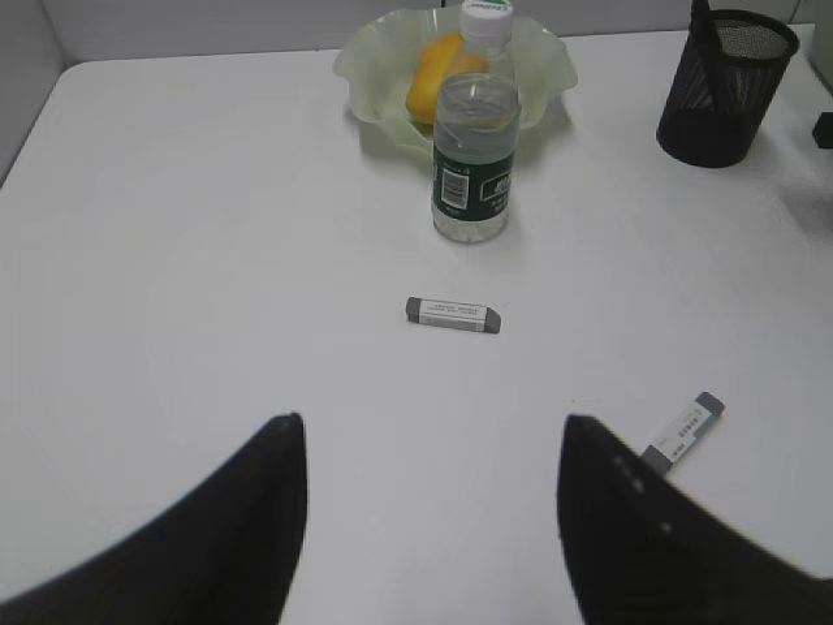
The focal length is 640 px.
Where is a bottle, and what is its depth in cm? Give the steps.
Pixel: (478, 110)
Endpoints: (436, 117), (518, 124)
Span in pixels = √((518 - 436)² + (124 - 117)²) = 82 px
Actual span ≈ 5.4 cm
Depth = focal length · actual span / span in pixels = 640 · 5.4 / 82 = 42.1 cm
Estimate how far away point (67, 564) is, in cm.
33.6
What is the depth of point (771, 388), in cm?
40.4
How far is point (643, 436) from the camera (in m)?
0.383
